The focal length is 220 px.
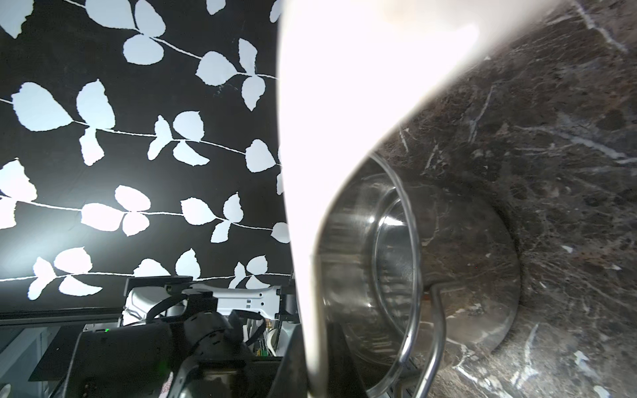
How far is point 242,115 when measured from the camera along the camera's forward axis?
0.669 meters

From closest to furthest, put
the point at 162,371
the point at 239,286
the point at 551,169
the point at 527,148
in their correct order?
the point at 162,371 → the point at 551,169 → the point at 527,148 → the point at 239,286

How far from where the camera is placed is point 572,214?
214mm

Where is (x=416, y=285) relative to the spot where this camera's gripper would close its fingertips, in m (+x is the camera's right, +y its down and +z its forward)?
(0.074, 0.005, 0.070)

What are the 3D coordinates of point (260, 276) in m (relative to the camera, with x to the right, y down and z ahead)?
(-0.207, 0.253, 0.837)

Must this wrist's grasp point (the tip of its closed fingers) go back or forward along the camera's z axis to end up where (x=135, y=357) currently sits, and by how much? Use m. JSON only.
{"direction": "forward", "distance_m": 0.076}

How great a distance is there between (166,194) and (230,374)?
2.071 feet

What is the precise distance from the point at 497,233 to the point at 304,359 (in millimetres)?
272

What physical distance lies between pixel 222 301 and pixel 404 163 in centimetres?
44.6

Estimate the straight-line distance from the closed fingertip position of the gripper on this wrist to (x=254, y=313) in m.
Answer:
0.441

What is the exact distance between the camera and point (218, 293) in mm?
465

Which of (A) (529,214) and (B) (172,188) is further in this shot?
(B) (172,188)

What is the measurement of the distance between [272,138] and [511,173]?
60.9 cm

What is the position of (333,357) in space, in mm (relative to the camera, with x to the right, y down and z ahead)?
(6, 46, 72)

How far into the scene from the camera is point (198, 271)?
0.744m

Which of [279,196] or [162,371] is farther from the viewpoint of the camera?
[279,196]

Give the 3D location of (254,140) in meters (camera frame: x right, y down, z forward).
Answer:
(-0.191, -0.186, 0.699)

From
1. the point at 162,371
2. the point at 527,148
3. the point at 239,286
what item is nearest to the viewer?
the point at 162,371

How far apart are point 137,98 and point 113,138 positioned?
4.48 inches

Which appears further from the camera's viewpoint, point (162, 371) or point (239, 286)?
point (239, 286)

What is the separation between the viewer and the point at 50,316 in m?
0.622

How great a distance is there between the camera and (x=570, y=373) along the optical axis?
8.01 inches

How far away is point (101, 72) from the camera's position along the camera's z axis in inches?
20.88

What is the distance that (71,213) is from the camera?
582mm

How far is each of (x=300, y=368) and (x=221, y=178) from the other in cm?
69.9

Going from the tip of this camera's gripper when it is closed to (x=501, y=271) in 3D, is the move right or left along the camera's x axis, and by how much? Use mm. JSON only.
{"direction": "right", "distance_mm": 198}

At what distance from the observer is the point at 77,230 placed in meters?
0.596
